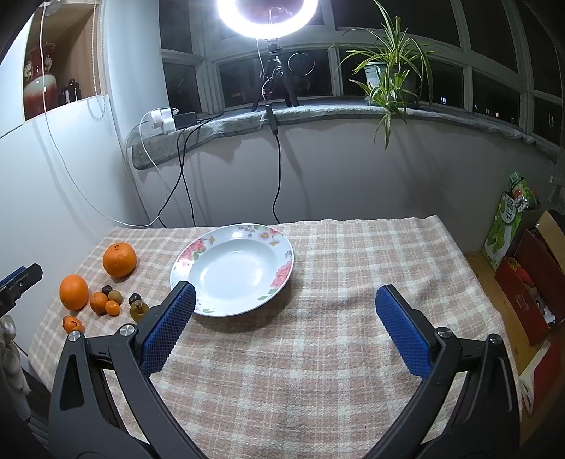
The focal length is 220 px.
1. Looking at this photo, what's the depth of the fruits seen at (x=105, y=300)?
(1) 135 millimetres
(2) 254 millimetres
2
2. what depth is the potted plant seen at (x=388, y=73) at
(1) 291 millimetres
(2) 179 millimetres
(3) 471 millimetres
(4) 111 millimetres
1
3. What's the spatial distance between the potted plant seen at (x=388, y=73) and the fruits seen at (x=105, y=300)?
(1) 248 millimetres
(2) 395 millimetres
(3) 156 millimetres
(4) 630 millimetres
4
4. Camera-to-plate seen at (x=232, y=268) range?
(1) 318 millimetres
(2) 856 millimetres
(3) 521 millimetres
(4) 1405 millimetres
1
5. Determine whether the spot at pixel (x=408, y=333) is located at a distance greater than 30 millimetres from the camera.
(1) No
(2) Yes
2
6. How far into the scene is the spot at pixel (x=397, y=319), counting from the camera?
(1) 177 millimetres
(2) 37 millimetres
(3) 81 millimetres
3
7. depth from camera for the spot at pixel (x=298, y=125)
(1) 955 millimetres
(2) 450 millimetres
2
